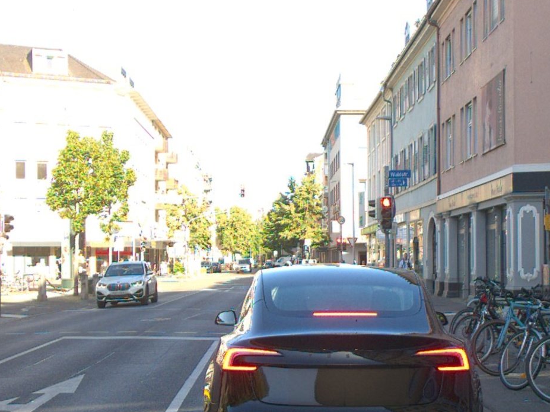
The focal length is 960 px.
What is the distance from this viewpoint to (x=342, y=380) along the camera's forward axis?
18.7 feet

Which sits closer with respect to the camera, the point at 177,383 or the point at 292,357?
the point at 292,357

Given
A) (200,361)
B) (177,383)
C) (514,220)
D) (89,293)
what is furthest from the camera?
(89,293)

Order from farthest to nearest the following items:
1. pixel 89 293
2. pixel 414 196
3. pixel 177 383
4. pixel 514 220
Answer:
pixel 414 196, pixel 89 293, pixel 514 220, pixel 177 383

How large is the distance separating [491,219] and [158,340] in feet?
56.4

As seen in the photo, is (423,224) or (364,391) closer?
(364,391)

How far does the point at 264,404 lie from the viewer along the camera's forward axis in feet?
18.7

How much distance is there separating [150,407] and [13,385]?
285 centimetres

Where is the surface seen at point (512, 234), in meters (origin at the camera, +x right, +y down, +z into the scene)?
(6.82, 0.77, 27.29)

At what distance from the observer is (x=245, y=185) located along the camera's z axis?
213ft

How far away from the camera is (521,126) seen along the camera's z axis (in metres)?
27.3

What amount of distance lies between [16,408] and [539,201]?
786 inches

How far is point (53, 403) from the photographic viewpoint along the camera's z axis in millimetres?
10197

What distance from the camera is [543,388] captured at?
981 cm

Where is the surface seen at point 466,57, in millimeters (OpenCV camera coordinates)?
(6879, -5107, 34563)

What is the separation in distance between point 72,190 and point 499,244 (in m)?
21.6

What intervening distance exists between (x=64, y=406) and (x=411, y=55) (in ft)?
125

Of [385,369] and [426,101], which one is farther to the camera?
[426,101]

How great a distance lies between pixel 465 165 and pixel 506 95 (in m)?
6.51

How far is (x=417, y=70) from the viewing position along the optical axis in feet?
149

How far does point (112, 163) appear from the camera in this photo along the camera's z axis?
53.8 meters

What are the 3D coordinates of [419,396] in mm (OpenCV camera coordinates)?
(857, 1073, 5602)

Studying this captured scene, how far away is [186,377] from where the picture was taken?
1243cm
